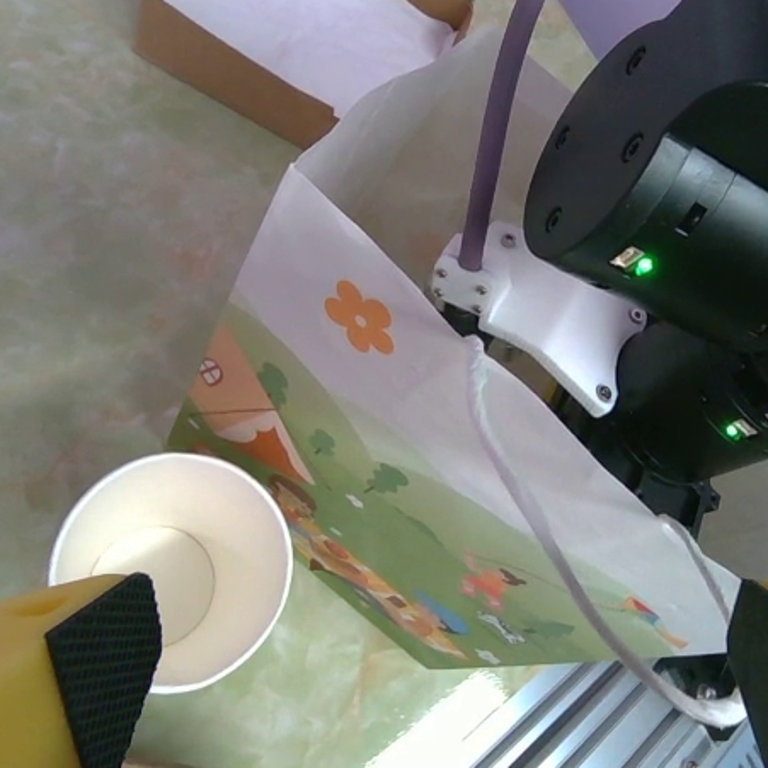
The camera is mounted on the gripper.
Q1. Which direction, left or right, aligns the end effector with the bag at (x=384, y=462)?
A1. left

Q2. If we only count the gripper's forward direction, how far is the bag at (x=384, y=462) from the fingertips? Report lengths in meters.
A2. around 0.121 metres

